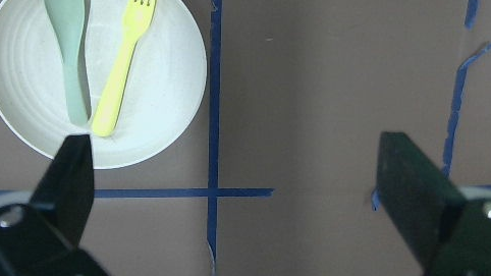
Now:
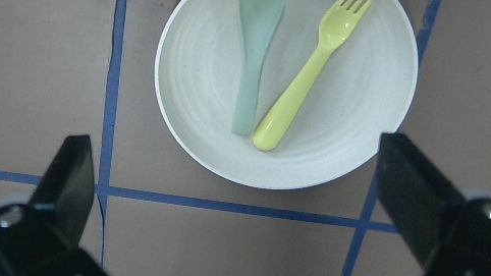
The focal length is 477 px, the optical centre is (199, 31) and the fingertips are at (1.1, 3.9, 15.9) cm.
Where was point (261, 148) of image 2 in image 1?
[100, 134]
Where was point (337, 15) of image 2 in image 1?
[134, 10]
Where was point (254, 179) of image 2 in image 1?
[100, 163]
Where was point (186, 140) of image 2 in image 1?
[30, 137]
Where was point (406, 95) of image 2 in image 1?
[203, 68]
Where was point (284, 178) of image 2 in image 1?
[122, 157]
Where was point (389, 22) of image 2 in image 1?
[177, 9]
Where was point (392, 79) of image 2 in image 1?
[193, 58]
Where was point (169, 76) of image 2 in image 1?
[5, 83]
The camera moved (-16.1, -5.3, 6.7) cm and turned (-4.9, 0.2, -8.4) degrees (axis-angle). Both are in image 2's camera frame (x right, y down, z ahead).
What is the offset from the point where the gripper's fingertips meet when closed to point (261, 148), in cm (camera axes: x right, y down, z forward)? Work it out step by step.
Same point in image 1: (100, 134)
Lens distortion: small
Corrected for the turn = (100, 134) rotated by (4.9, -0.2, 8.4) degrees = (89, 77)
Parallax in x = 89 - 261 = -172 px
Pixels from centre = 89 - 199 = -110 px
Depth = (focal length * move right - pixels from centre * move ahead) / parallax = (477 * (-16.1) - (-110) * 6.7) / (-172) = (-7679.7 - (-737)) / (-172) = -6942.7 / (-172) = 40.4 cm
Right of the camera = (x - centre x) * depth / focal length = (261 - 199) * 40.4 / 477 = 5.3 cm
Down from the camera = (y - centre y) * depth / focal length = (148 - 31) * 40.4 / 477 = 9.9 cm
Offset = (right, down, depth) - fingertips = (5.3, 9.9, 40.4) - (1.1, 3.9, 15.9) = (4.2, 6.0, 24.5) cm
Would closing now pinch that exact spot? no
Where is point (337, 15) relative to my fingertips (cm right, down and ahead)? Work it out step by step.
Same point in image 1: (134, 10)
Lens distortion: small
Corrected for the turn = (134, 10) rotated by (4.9, -0.2, 8.4) degrees = (139, -41)
Parallax in x = 139 - 337 = -198 px
Pixels from centre = 139 - 199 = -60 px
Depth = (focal length * move right - pixels from centre * move ahead) / parallax = (477 * (-16.1) - (-60) * 6.7) / (-198) = (-7679.7 - (-402)) / (-198) = -7277.7 / (-198) = 36.8 cm
Right of the camera = (x - centre x) * depth / focal length = (337 - 199) * 36.8 / 477 = 10.6 cm
Down from the camera = (y - centre y) * depth / focal length = (15 - 31) * 36.8 / 477 = -1.2 cm
Offset = (right, down, depth) - fingertips = (10.6, -1.2, 36.8) - (1.1, 3.9, 15.9) = (9.5, -5.1, 20.9) cm
Would closing now pinch that exact spot? no
